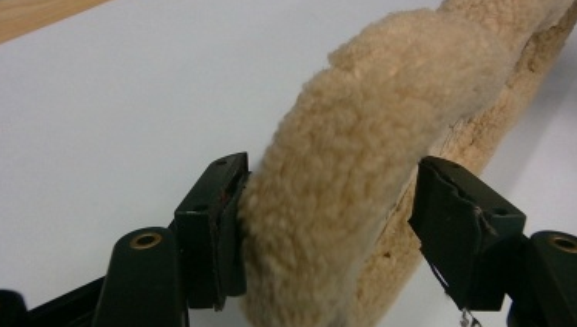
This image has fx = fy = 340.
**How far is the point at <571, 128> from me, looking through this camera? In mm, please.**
247

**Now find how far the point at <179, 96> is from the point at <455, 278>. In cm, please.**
20.8

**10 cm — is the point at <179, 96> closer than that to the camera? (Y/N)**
N

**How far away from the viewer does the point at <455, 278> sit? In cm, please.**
7.8

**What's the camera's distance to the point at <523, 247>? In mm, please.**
69

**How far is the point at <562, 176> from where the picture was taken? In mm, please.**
220

